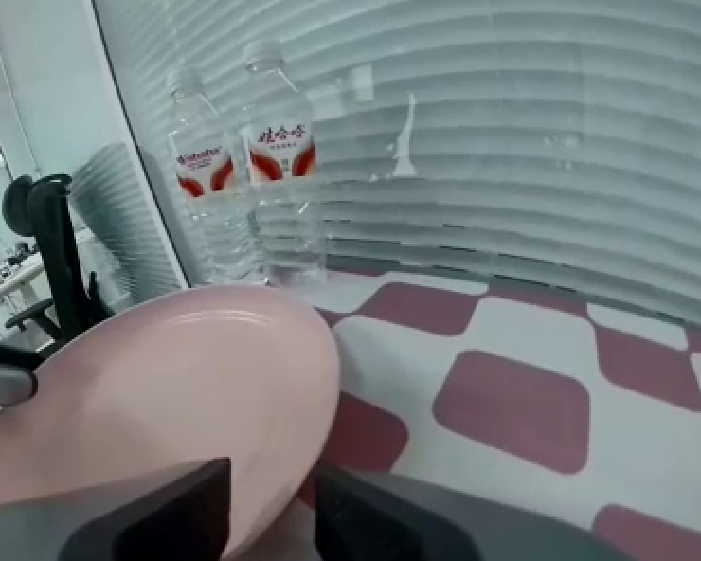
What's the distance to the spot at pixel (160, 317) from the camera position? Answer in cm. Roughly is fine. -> From the viewpoint of this photo, the spot at pixel (160, 317) is 20cm away.
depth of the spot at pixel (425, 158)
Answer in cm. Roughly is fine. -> The estimated depth of the spot at pixel (425, 158) from the camera is 27cm.
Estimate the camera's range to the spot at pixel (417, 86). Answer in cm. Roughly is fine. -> From the viewpoint of this photo, the spot at pixel (417, 86) is 24cm away.
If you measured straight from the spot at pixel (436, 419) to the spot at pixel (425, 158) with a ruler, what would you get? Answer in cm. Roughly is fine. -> The distance from the spot at pixel (436, 419) to the spot at pixel (425, 158) is 23cm.
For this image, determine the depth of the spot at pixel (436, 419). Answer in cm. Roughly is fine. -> In this image, the depth of the spot at pixel (436, 419) is roughly 14cm.
